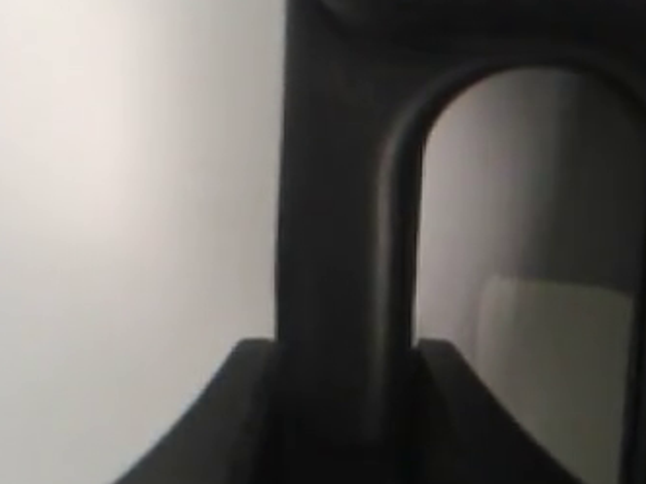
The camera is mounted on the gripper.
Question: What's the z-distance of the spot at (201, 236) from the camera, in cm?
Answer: 14.1 cm

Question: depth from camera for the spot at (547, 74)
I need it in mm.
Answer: 125 mm

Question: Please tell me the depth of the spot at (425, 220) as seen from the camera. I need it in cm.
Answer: 13.3 cm

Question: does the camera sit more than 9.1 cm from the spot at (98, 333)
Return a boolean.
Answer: True

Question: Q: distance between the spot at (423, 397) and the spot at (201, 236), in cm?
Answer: 5.1 cm

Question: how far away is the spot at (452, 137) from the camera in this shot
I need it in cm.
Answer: 13.0 cm

